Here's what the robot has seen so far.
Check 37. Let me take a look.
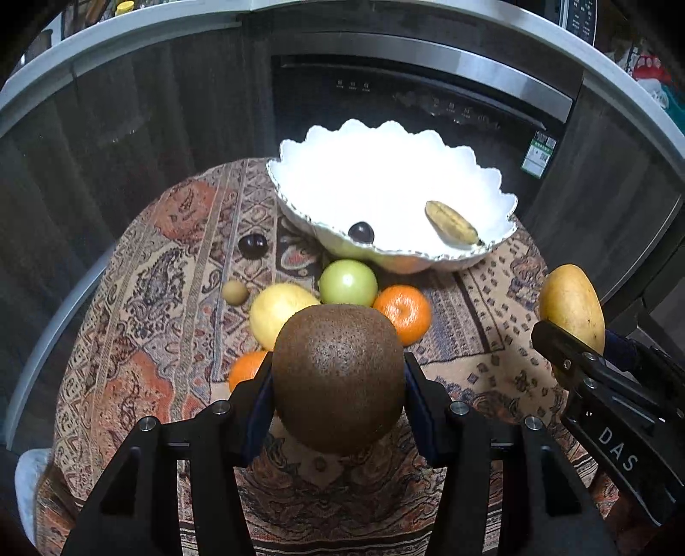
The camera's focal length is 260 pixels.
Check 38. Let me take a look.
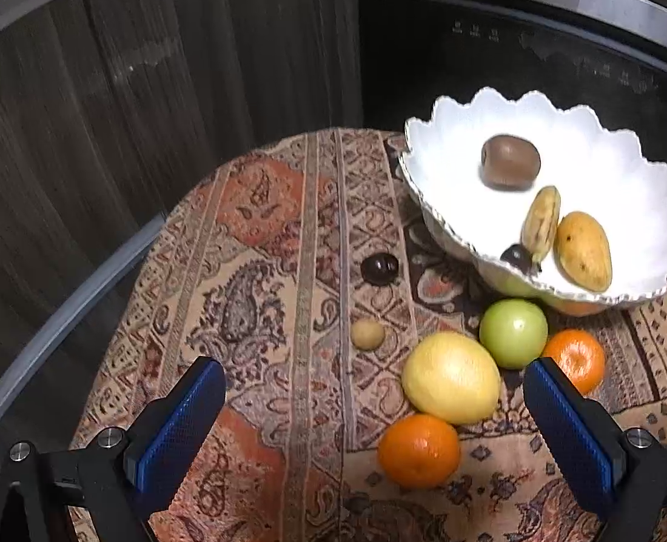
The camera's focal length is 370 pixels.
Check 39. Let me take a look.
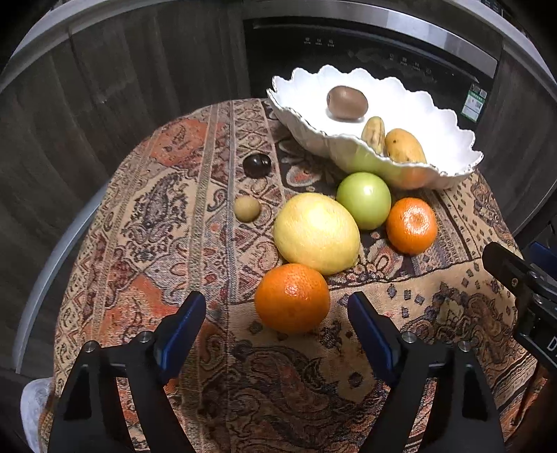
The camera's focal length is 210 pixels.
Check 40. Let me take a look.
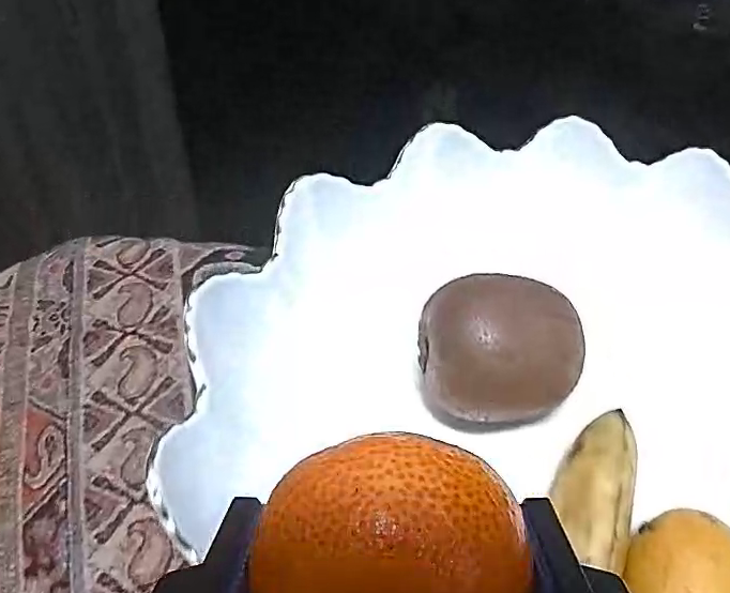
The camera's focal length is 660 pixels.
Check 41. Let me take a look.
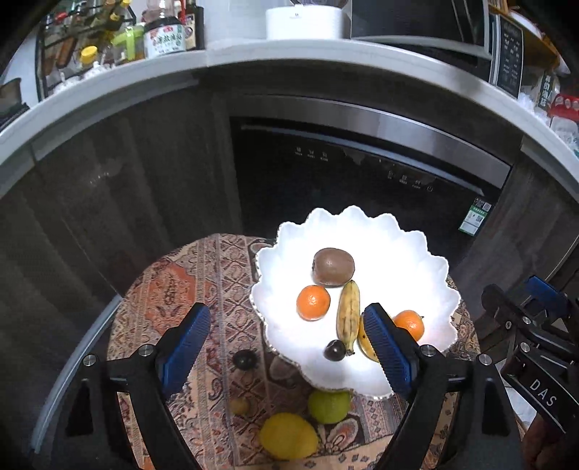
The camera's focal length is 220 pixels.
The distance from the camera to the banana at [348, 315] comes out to 264 millimeters.
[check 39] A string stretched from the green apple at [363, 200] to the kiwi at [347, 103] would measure 181 millimeters.
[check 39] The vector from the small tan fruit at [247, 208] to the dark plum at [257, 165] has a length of 56 millimeters.
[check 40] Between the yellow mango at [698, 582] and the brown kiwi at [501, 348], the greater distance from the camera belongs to the brown kiwi.
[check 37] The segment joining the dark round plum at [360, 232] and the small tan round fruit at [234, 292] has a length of 131 millimeters.
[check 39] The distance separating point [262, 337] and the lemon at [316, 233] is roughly 79 millimeters.
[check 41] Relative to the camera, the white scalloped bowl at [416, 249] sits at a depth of 315 millimeters.
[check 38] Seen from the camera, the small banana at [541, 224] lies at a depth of 273 millimeters.
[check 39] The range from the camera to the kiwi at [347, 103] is 241 millimeters.
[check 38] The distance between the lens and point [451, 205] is 324 millimeters.
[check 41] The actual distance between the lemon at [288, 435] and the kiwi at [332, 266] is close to 219 millimeters.
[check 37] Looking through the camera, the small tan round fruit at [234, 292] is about 221 millimeters away.
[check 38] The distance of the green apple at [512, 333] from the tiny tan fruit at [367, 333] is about 98 millimeters.
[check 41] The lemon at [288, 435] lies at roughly 157 millimeters from the camera.
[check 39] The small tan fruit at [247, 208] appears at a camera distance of 179 millimeters.
